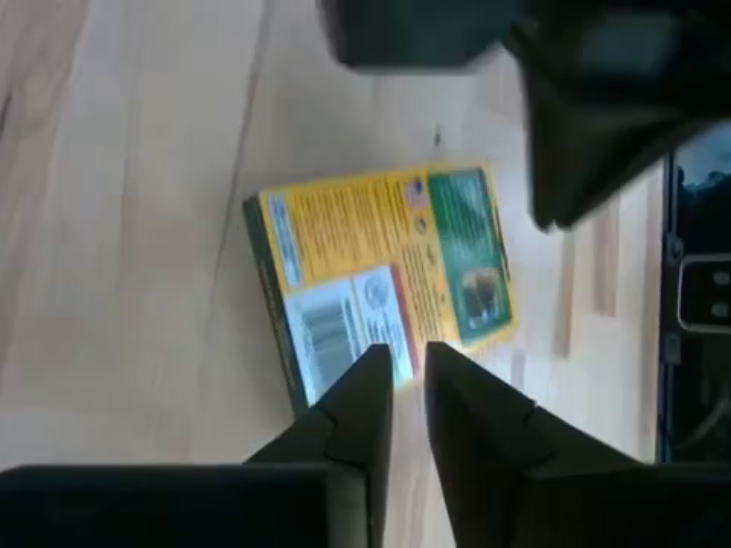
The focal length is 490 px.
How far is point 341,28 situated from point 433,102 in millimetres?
107

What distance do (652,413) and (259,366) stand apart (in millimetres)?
253

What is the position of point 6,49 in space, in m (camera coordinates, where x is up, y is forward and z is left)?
(0.050, 0.109, 0.080)

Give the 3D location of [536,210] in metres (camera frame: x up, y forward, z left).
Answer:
(0.023, 0.179, -0.062)

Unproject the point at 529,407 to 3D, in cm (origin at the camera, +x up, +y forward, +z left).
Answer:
(-2.0, 7.4, -2.5)

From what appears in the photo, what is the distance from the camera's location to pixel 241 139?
141 mm

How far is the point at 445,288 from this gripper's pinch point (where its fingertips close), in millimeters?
68

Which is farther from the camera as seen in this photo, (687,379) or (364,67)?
(687,379)

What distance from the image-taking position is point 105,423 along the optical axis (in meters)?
0.116

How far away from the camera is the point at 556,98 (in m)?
0.119

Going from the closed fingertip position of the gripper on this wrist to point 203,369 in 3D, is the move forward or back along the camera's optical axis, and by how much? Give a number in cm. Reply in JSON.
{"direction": "forward", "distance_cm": 2.2}

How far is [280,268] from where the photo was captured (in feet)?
0.451

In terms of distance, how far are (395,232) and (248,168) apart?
0.050 m

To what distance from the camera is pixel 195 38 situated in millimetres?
135

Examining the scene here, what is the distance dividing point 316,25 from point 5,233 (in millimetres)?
109

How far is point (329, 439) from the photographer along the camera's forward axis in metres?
0.064

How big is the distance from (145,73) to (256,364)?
83 millimetres

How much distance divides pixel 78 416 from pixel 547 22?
14.1 centimetres

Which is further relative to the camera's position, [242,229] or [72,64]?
[242,229]

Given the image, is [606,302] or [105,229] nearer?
[105,229]

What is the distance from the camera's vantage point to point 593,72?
115mm

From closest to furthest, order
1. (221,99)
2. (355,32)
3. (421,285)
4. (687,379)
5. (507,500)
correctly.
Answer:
(507,500), (355,32), (221,99), (421,285), (687,379)

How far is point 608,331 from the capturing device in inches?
10.28

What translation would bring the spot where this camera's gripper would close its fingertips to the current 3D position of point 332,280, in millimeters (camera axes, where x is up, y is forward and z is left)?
(18, 37, 20)

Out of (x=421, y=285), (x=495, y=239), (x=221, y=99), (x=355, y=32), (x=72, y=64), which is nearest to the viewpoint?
(x=355, y=32)

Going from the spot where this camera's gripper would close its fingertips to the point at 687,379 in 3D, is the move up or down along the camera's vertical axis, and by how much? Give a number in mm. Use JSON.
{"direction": "down", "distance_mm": 43}

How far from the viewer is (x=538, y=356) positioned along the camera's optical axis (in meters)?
0.222
